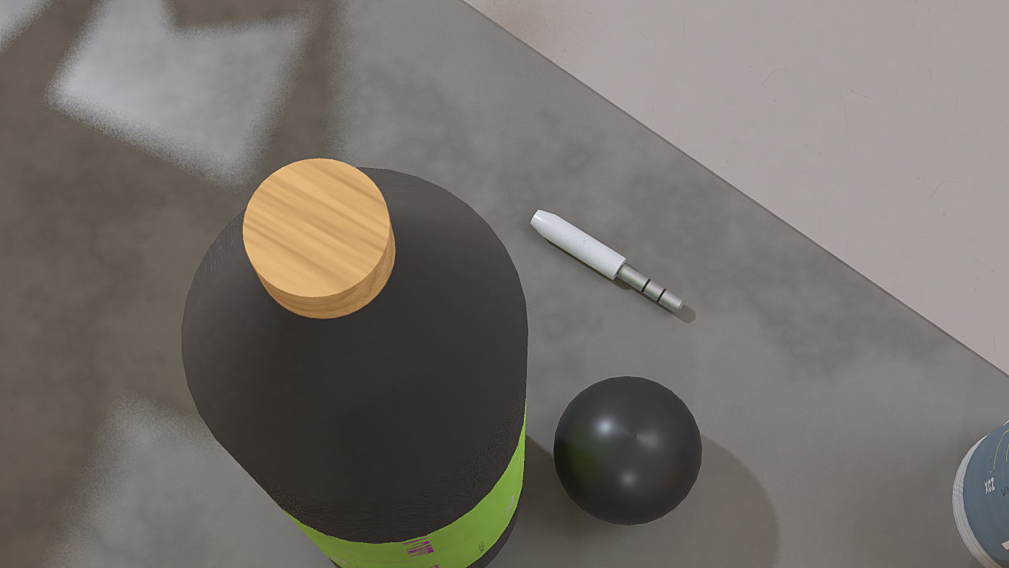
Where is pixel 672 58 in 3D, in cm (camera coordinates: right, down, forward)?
(15.8, -21.4, 143.7)

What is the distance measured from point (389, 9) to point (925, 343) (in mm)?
270

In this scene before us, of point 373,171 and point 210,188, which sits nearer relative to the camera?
point 373,171

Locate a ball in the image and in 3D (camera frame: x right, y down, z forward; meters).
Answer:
(627, 450), at (0.045, 0.061, 0.554)

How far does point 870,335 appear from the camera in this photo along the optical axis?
62.5 centimetres

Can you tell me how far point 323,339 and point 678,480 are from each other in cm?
26.0

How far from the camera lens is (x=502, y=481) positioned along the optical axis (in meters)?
0.461

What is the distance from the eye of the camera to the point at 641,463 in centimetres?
55.4

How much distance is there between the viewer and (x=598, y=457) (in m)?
0.557

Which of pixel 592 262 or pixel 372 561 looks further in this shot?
pixel 592 262

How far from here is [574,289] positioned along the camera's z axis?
2.071ft

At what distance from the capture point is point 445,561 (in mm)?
518

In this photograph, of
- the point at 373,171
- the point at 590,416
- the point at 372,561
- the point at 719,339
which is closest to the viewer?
the point at 373,171

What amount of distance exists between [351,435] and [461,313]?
0.126 feet

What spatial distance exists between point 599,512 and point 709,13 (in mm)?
961

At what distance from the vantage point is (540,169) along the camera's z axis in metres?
0.647

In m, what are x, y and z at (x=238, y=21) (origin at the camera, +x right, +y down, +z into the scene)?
(-0.117, -0.115, 0.668)

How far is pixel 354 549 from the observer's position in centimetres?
46.5
